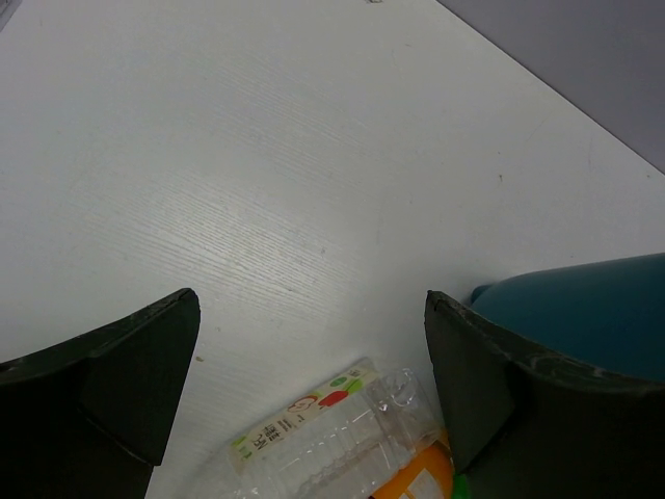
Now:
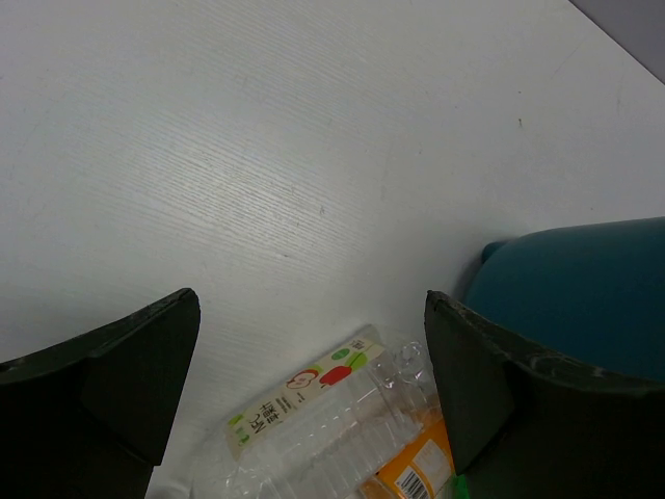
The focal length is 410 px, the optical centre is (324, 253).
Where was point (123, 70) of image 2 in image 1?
[157, 128]
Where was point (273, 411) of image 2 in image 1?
[275, 431]
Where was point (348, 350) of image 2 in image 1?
[345, 378]
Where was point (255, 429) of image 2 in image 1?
[257, 447]
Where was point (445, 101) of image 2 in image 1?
[432, 159]
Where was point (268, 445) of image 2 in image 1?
[269, 461]
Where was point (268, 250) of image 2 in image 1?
[274, 284]
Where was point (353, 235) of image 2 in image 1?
[351, 273]
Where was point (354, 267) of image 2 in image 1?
[352, 303]
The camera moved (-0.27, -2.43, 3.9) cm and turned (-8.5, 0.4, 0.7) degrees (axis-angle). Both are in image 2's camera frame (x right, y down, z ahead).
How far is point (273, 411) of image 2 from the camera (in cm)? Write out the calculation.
Same point in image 1: (275, 431)
Lens distortion: small
With the camera's turn undone = (275, 431) rotated by (8.5, -0.4, -0.7) degrees = (276, 363)
Shift in y = 363 − 411 = -48 px
Pixels from centre = 363 − 253 = 110 px
Depth = (focal length × move down − pixels from centre × move ahead) ÷ shift = (410 × (-2.43) − 110 × 3.9) ÷ (-48) = (-996.3 − 429) ÷ (-48) = -1425.3 ÷ (-48) = 29.7 cm
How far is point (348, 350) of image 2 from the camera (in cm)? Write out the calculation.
Same point in image 1: (345, 378)
Lens distortion: small
With the camera's turn undone = (345, 378) rotated by (8.5, -0.4, -0.7) degrees = (343, 314)
Shift in y = 314 − 350 = -36 px
Pixels from centre = 314 − 253 = 61 px
Depth = (focal length × move down − pixels from centre × move ahead) ÷ shift = (410 × (-2.43) − 61 × 3.9) ÷ (-36) = (-996.3 − 237.9) ÷ (-36) = -1234.2 ÷ (-36) = 34.3 cm
